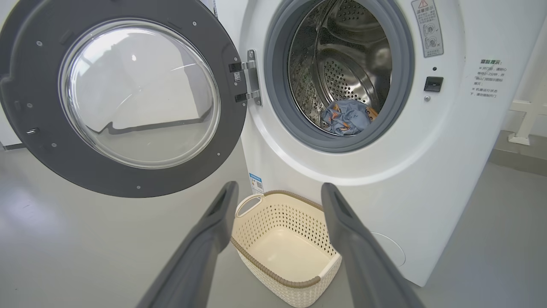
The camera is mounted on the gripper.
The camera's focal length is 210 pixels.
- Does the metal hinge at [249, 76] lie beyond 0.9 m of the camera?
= No
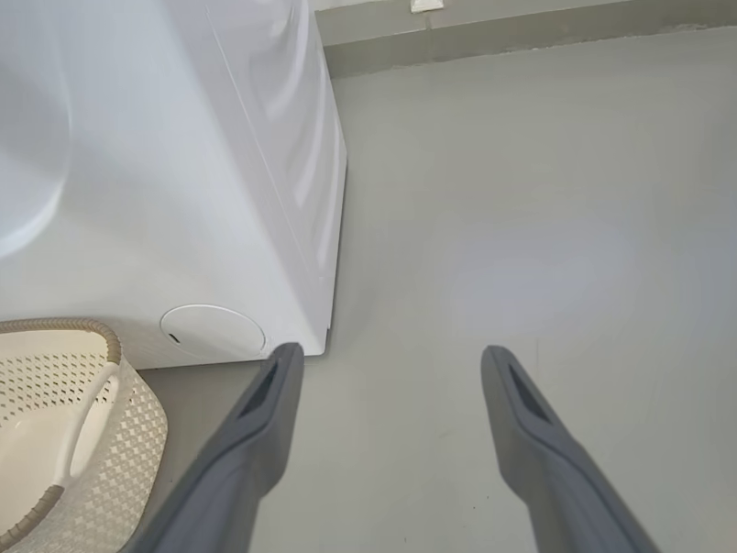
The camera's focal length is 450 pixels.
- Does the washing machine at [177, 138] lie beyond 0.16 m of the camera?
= Yes
